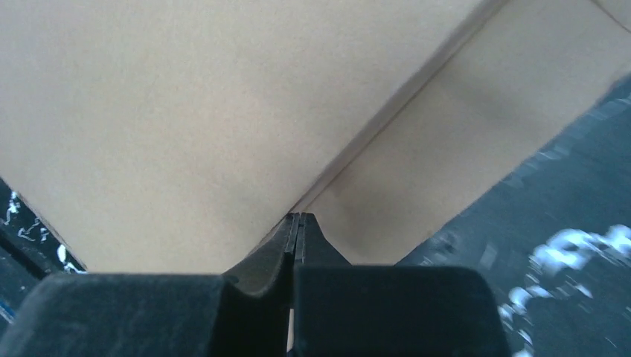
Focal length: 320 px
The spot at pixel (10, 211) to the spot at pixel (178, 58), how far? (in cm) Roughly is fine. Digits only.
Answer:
27
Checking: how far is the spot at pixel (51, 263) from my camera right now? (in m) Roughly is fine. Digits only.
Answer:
0.29
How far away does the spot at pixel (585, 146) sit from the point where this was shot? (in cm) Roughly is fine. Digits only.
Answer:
15
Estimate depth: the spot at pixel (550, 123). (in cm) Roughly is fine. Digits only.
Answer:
15
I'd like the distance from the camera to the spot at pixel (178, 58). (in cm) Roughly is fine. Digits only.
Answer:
15
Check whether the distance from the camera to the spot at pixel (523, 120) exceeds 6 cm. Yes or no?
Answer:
yes
